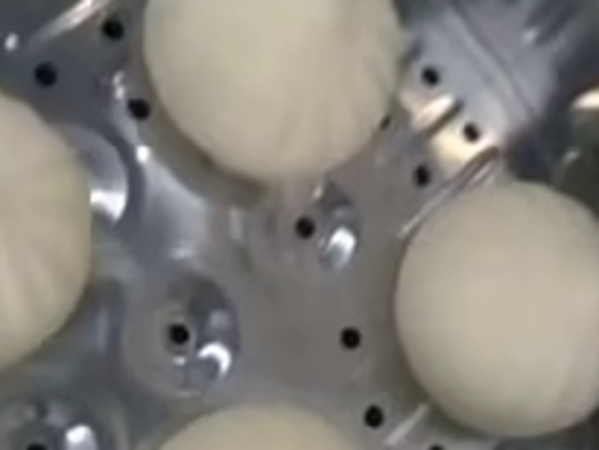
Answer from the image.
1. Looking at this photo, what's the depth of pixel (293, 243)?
11.4 inches.
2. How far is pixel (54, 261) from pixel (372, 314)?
4.1 inches.
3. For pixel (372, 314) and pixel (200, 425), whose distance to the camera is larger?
Pixel (372, 314).
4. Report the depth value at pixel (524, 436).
11.9 inches.
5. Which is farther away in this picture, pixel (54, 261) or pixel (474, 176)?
Pixel (474, 176).
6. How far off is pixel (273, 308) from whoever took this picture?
11.1 inches.
